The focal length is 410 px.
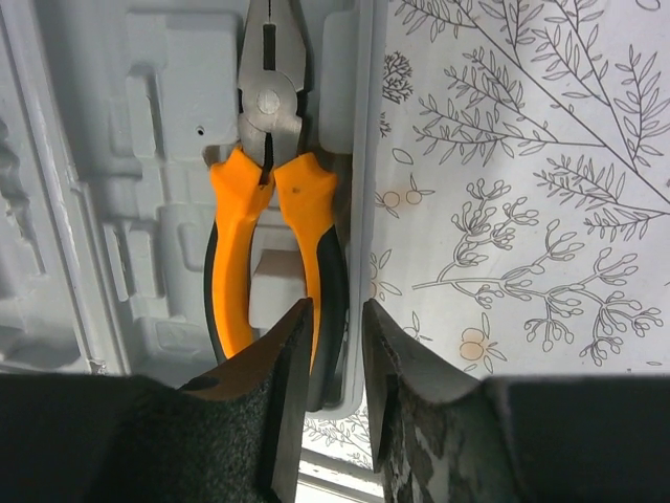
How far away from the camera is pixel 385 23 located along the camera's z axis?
0.434 feet

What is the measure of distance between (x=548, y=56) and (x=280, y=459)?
14.8 centimetres

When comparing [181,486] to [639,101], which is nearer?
[181,486]

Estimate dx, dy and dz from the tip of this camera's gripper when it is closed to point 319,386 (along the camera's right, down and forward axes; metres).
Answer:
(-0.007, 0.034, 0.018)

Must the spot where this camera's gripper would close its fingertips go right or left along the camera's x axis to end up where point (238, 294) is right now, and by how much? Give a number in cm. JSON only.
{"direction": "left", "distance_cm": 4.1}

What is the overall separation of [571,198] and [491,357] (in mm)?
78

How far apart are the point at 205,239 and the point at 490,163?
4.66 inches

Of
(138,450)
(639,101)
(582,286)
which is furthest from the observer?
(582,286)

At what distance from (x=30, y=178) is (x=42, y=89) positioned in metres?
0.05

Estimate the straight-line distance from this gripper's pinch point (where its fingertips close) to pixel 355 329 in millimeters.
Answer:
23

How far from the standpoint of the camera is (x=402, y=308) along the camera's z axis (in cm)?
18.4

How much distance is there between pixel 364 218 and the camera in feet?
0.48

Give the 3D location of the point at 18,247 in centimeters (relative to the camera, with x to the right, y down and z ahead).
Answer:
(-15.7, -0.4, 19.9)

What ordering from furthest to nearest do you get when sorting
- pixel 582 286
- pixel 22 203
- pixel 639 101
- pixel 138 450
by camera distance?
1. pixel 22 203
2. pixel 582 286
3. pixel 639 101
4. pixel 138 450

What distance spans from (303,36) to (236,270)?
0.290ft

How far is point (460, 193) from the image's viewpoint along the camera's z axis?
160 mm

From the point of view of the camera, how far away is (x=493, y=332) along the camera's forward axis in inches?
7.15

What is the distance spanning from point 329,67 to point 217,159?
2.12 inches

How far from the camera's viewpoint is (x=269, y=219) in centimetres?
17.5

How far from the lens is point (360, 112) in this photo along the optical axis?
5.32 inches

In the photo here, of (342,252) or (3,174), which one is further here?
(3,174)

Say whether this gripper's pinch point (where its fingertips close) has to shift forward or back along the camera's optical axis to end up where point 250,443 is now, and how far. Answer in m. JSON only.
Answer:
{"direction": "back", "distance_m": 0.095}

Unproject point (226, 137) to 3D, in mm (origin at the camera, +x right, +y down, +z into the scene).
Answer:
(-41, -43, 149)

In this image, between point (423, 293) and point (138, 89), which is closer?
point (138, 89)

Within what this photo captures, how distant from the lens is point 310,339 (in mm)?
120

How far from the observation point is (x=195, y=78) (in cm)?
14.2

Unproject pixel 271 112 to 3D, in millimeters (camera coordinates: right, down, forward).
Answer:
(-23, -49, 138)
